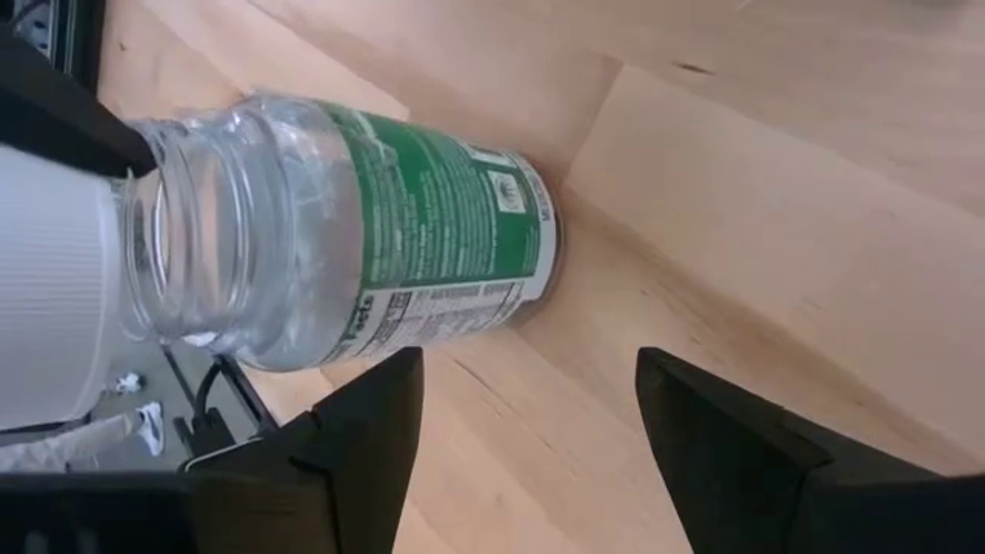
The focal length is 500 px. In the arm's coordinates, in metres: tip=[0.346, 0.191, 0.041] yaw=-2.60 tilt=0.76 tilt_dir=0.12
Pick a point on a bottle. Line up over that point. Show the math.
Bottle: pixel (340, 236)
Spot straight below the gripper: (639, 333)
Error right in the picture: about -0.024 m
Error up in the picture: about 0.027 m
Picture right, in the arm's axes = (cos(yaw), sin(yaw)) = (cos(-2.60), sin(-2.60)) = (-0.857, -0.516)
Picture up, in the arm's axes = (-sin(yaw), cos(yaw)) = (0.516, -0.857)
Move = error right * picture right + error up * picture up = -0.024 * (-0.857, -0.516) + 0.027 * (0.516, -0.857) = (0.035, -0.011) m
New position = tip + move = (0.346, 0.191) + (0.035, -0.011) = (0.381, 0.180) m
Distance to move = sqrt(0.035^2 + (-0.011)^2) = 0.037 m
Lined up before moving (within 0.02 m)? 0.037 >= 0.02, so no
